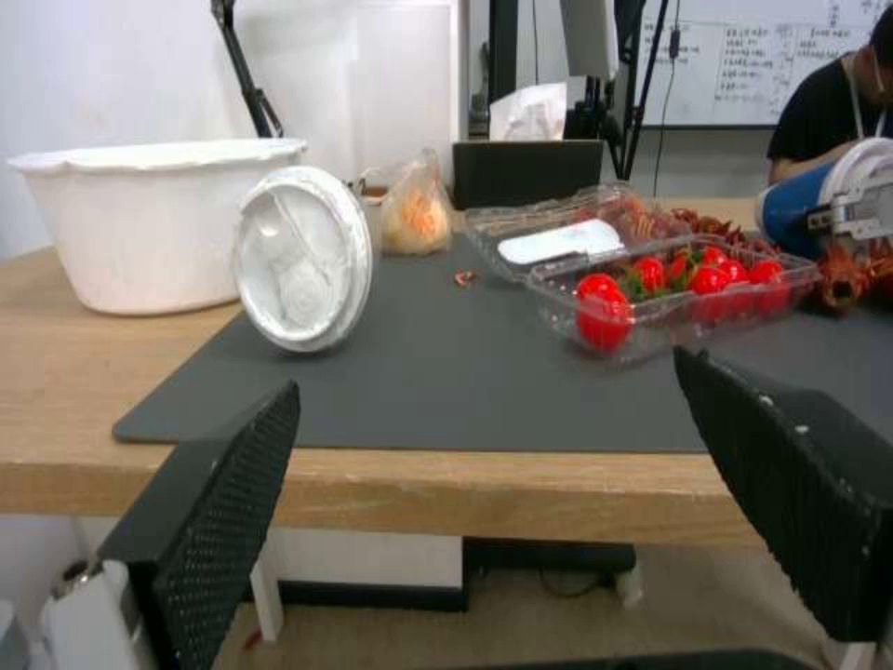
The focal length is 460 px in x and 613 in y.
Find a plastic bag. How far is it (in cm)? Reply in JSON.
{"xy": [405, 194], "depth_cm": 47.7}
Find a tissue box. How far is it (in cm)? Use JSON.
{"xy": [498, 173], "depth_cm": 70.1}
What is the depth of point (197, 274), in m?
0.37
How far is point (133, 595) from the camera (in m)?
0.06
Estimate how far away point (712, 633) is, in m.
1.04
